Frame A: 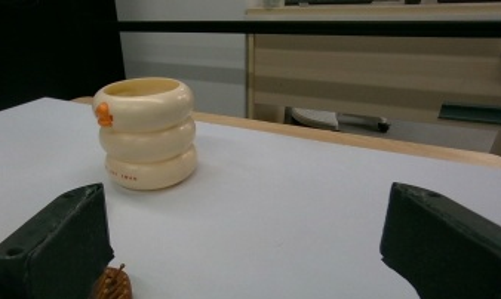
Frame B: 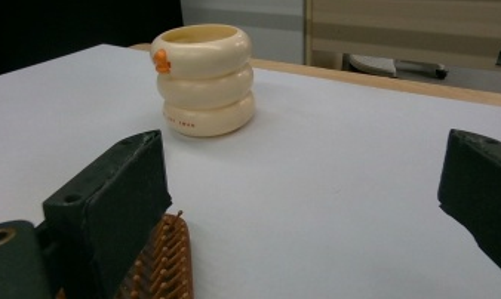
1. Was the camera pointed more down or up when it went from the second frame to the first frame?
Up
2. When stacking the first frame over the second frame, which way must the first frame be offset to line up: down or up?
Up
